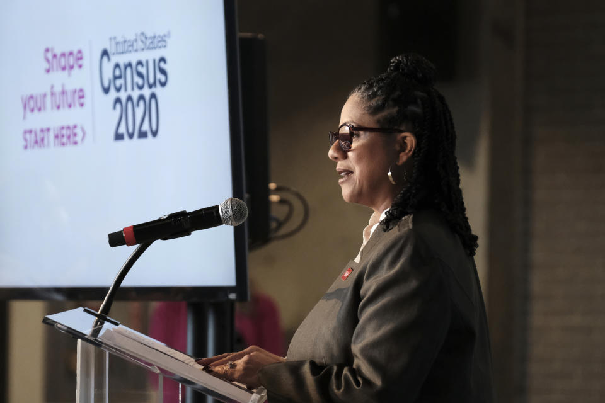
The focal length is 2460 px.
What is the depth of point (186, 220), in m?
4.278
